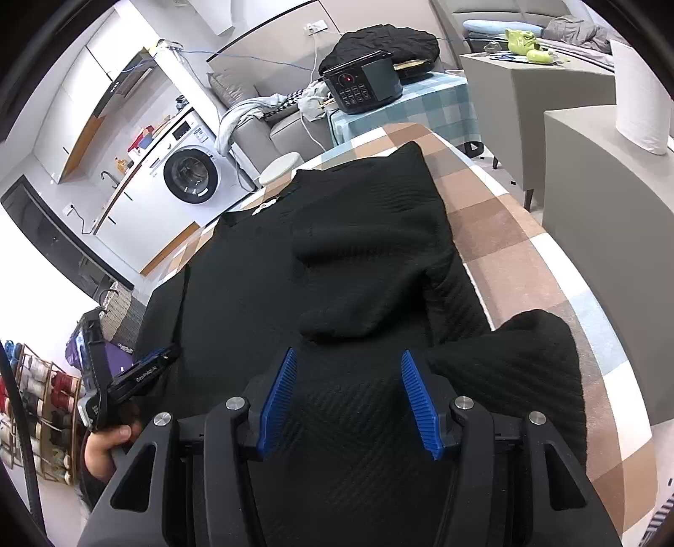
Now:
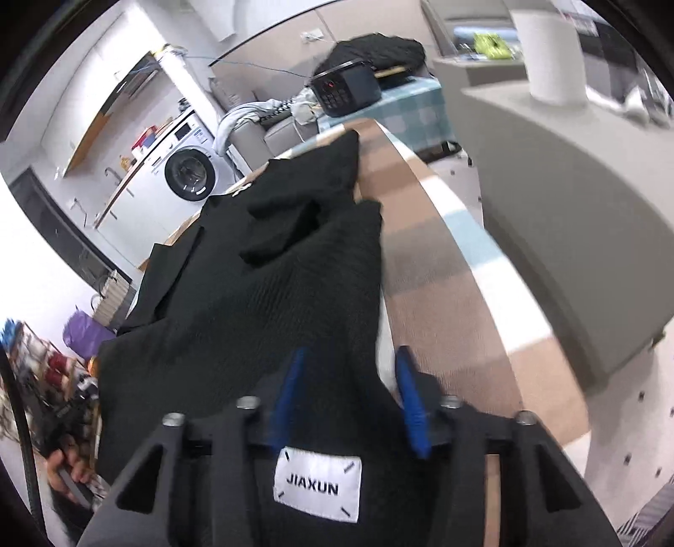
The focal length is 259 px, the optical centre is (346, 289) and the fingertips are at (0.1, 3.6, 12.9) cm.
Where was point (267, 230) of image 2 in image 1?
[320, 281]
